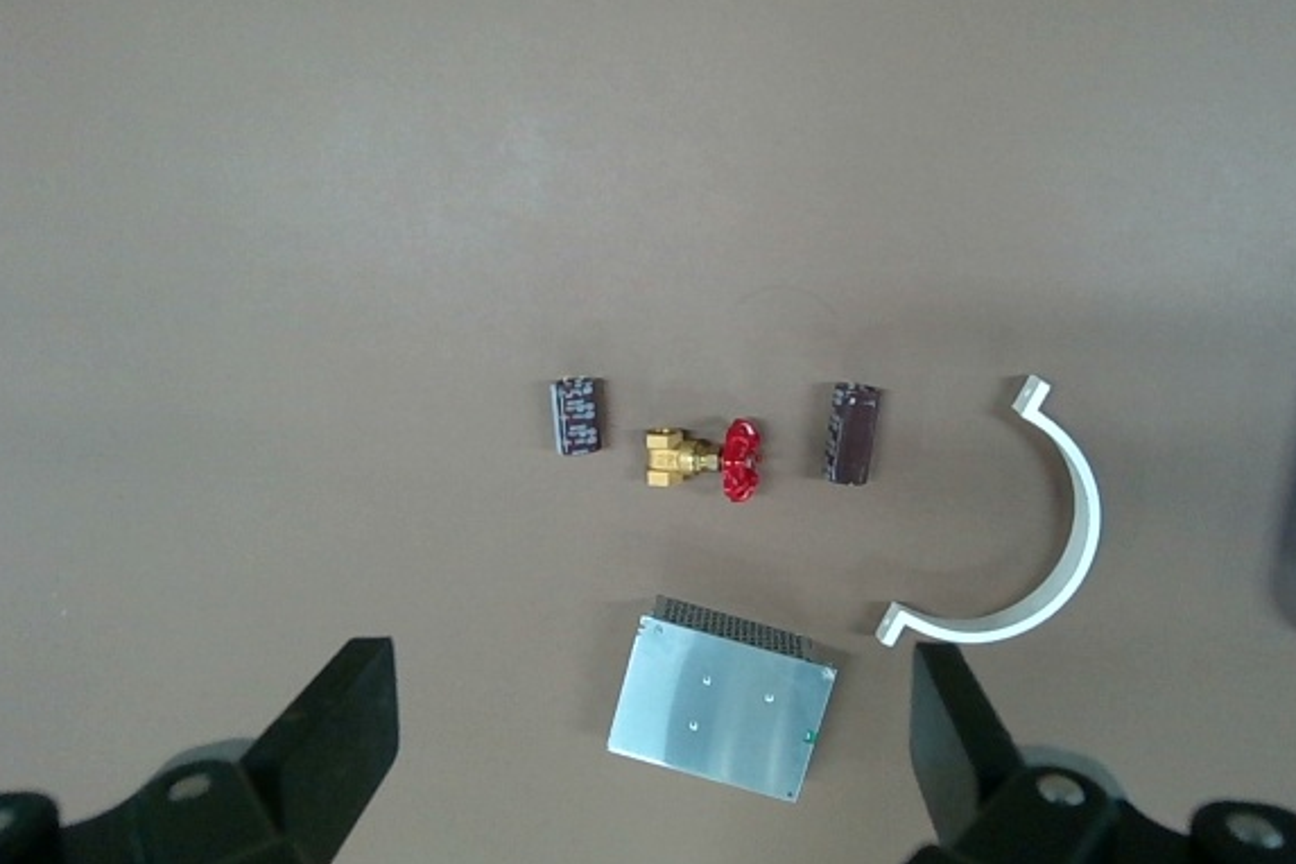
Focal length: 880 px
distance camera the grey metal box located at (724,693)
Tell me briefly. -> I'd say 56.3 cm.
How wide does the grey metal box located at (724,693) measure? Tell me briefly. -> Close to 12.8 cm.
